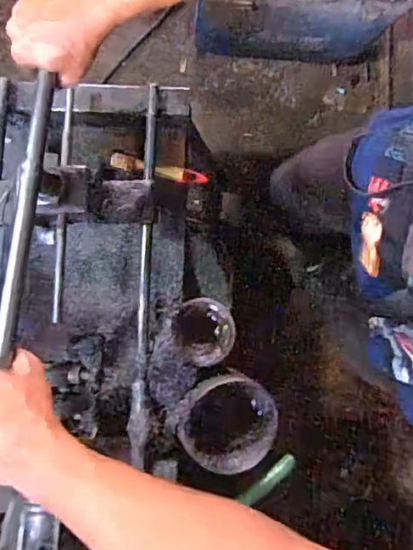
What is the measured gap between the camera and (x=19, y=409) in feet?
1.403

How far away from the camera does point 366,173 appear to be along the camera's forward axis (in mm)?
670

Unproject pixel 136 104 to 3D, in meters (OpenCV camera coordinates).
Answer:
(-0.097, -0.236, 0.652)

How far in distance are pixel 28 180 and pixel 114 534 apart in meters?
0.297

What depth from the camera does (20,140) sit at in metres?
0.707

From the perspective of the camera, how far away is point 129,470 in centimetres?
39.4

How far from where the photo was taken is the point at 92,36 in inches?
17.11

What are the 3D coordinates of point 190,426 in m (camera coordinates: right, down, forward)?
(-0.026, 0.181, 0.697)

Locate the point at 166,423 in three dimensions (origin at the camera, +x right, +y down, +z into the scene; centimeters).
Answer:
(-5.5, 17.4, 68.1)

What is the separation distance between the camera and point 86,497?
0.387 meters

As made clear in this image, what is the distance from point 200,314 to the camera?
73.5cm

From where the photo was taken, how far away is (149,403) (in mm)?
670

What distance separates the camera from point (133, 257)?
1.126 meters
